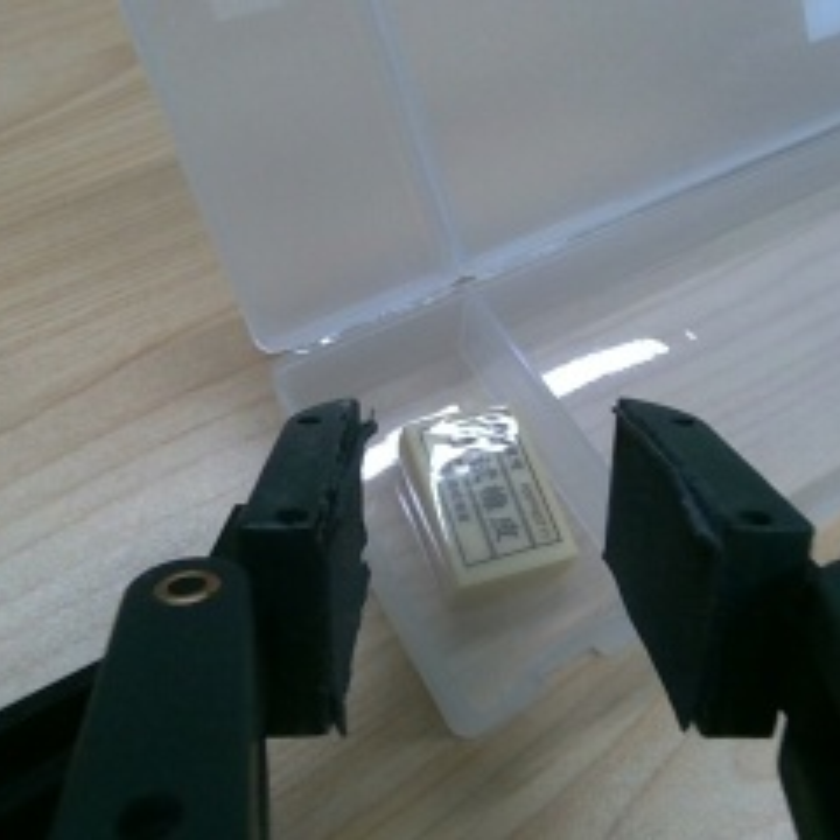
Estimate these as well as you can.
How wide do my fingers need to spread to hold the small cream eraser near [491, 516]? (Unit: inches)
About 0.9 inches.

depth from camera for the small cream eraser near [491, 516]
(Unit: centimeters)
About 13.7 centimeters.

